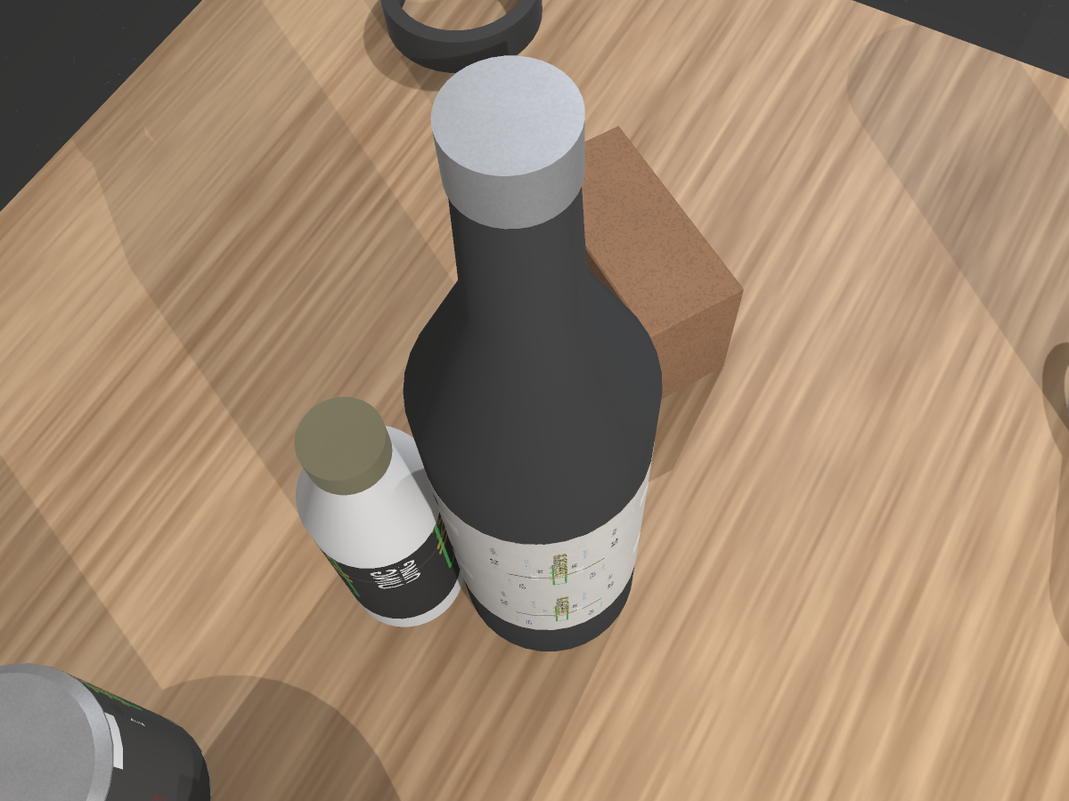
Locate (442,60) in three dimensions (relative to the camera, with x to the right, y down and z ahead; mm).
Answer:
(-53, -195, 596)

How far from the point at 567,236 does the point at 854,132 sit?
1.330ft

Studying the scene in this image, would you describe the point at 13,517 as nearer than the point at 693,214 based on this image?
Yes

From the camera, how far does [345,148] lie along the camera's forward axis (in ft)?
1.91

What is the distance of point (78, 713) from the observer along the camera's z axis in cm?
34.4

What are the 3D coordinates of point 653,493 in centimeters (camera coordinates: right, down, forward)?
(5.5, 4.3, 48.7)

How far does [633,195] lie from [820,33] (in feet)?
0.71

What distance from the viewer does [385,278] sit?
54.4 cm

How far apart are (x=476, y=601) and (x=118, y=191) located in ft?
1.04

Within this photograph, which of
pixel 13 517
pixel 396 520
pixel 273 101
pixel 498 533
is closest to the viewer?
pixel 498 533

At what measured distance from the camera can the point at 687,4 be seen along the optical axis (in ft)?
2.04

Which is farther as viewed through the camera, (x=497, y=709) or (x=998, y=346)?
(x=998, y=346)

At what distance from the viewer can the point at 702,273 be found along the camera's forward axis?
0.45m

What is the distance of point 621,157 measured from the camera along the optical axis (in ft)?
1.58

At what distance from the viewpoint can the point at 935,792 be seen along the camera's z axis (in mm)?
425

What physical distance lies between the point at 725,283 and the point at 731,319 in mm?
25

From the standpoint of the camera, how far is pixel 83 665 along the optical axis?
1.515ft
